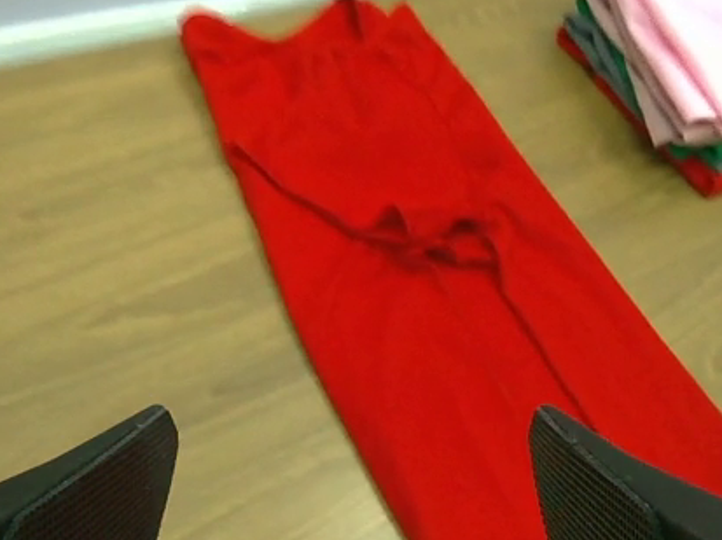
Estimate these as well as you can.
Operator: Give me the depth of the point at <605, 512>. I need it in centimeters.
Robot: 9.8 cm.
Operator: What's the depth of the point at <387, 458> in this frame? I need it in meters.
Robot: 0.390 m.
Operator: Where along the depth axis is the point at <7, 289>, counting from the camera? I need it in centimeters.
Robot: 41.7 cm.
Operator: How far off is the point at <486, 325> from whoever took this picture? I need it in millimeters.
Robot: 461 mm.
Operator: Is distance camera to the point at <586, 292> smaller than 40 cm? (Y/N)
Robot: N.
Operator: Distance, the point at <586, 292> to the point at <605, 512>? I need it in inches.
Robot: 16.4 in.
